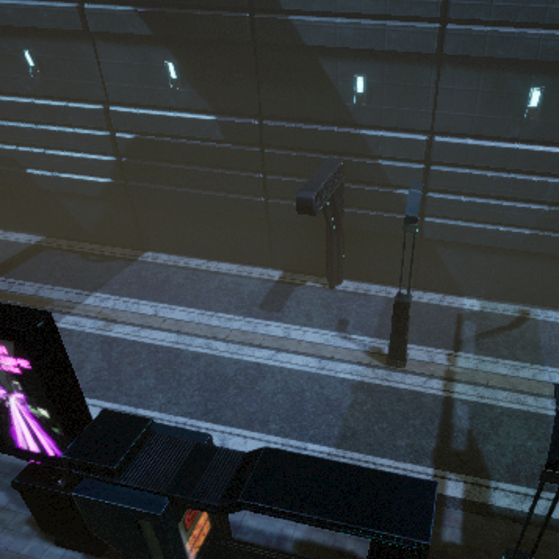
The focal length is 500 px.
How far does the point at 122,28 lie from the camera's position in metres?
18.7

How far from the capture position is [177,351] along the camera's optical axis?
1697 cm

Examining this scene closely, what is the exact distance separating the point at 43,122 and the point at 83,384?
11.4 m

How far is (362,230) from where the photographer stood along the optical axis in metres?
19.0

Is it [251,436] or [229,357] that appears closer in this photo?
[251,436]

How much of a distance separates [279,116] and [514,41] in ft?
25.8

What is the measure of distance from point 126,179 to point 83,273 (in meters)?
4.17

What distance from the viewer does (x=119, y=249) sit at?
23.6m

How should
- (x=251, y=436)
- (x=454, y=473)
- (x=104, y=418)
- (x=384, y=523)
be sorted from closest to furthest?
(x=384, y=523) → (x=104, y=418) → (x=454, y=473) → (x=251, y=436)

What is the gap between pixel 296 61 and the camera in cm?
1713

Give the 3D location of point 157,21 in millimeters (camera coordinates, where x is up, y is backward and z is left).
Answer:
(8286, -18065, 3770)

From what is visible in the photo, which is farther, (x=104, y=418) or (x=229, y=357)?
(x=229, y=357)

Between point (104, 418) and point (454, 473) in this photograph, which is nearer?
point (104, 418)

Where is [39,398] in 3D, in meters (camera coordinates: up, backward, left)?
(-2.00, -8.74, 3.83)

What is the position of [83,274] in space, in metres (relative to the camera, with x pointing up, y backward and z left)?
(0.04, -21.76, 7.66)

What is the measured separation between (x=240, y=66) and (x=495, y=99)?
333 inches

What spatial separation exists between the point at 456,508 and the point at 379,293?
9689mm

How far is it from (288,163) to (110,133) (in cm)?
717

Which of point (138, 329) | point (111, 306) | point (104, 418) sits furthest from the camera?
point (111, 306)

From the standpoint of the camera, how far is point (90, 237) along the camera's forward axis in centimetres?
2426

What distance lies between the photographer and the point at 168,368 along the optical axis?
16236mm

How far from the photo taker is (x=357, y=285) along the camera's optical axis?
19933mm

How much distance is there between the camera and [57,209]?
24.1 m
